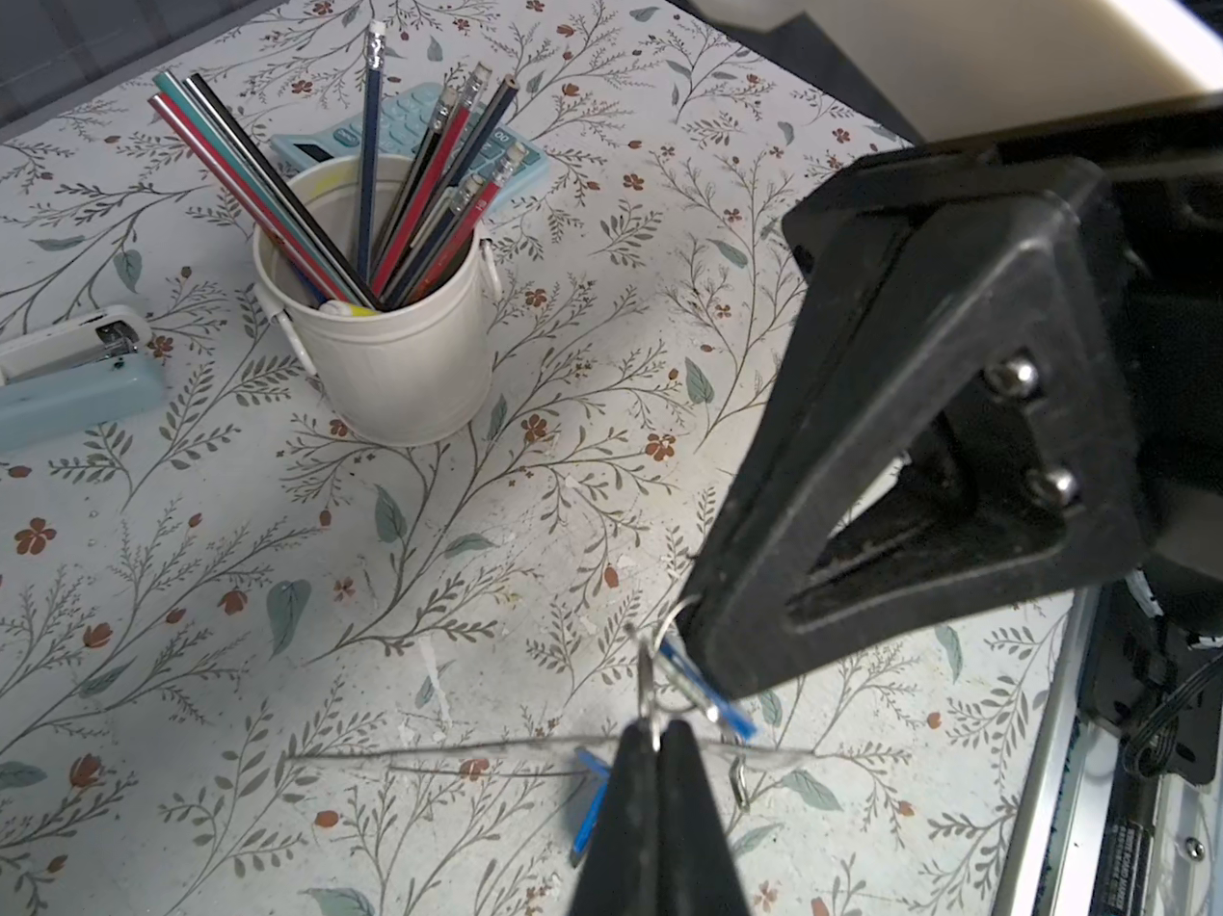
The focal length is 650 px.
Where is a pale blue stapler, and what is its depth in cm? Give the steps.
Position in the image: (28, 392)
Opposite edges: (12, 341), (41, 442)
Apparent size = sqrt((41 - 12)**2 + (442 - 341)**2) = 105 px
Physical size ~ 5.0 cm
Distance = focal length * physical size / apparent size = 650 * 5.0 / 105 = 31.0 cm
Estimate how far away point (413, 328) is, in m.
0.286
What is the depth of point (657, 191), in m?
0.494
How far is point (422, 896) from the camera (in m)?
0.273
